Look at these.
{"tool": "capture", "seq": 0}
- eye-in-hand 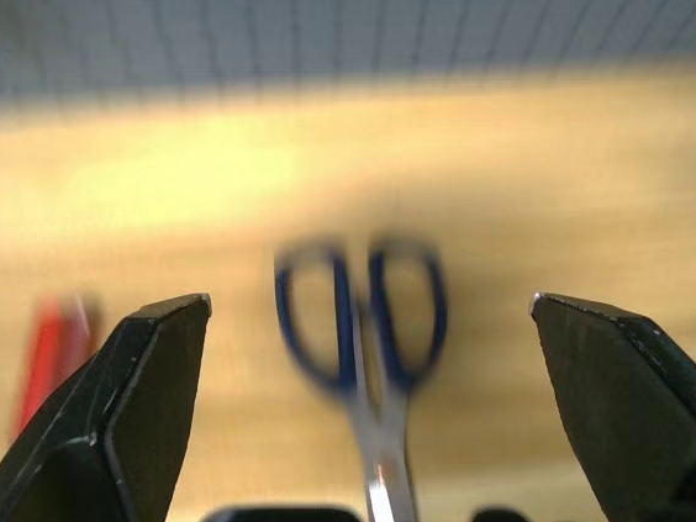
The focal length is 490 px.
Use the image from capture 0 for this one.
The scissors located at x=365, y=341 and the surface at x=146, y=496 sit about 160 mm from each other.
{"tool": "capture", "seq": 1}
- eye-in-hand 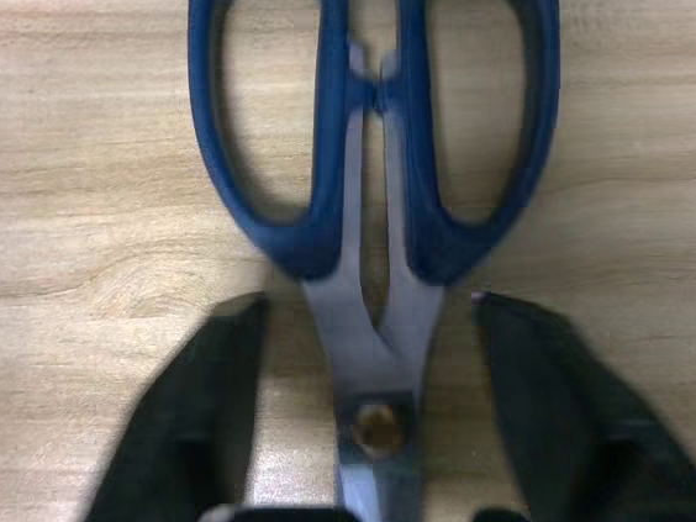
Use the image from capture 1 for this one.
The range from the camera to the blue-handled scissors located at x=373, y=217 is 111 mm.
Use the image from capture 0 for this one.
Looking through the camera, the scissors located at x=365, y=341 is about 224 mm away.
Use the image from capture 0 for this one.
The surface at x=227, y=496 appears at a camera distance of 192 mm.
